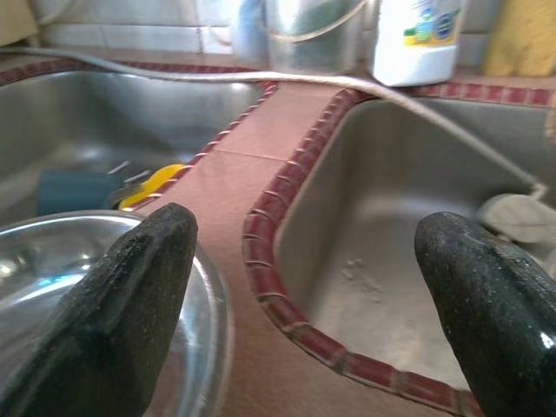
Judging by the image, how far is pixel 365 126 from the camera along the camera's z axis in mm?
377

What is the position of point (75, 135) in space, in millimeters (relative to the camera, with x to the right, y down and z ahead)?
(-328, -109, 565)

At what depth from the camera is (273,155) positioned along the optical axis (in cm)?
26.2

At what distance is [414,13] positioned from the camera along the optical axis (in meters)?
0.32

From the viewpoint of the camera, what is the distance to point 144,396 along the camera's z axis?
69 millimetres

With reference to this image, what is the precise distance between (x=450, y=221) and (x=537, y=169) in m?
0.35

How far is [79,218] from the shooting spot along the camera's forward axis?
0.16 m

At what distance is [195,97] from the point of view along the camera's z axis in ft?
1.54

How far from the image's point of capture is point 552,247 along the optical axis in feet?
1.17

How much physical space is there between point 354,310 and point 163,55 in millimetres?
451

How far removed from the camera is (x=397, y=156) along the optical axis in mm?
399

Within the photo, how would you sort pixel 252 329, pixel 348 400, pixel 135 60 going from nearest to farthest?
1. pixel 348 400
2. pixel 252 329
3. pixel 135 60

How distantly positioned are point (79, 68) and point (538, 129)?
600 millimetres

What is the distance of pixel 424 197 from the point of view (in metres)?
0.42

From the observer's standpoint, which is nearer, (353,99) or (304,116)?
(304,116)

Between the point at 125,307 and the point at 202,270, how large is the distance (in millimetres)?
70

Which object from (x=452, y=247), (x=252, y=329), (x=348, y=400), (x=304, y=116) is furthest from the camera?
(x=304, y=116)

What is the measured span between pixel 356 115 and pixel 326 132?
0.271 feet

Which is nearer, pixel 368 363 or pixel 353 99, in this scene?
pixel 368 363

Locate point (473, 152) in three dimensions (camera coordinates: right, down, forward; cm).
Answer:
(20.6, -5.3, 36.8)

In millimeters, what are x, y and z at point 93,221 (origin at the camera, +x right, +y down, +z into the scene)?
(-83, 9, 157)

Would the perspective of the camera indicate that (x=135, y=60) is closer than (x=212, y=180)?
No

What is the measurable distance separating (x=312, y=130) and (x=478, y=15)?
0.827 feet
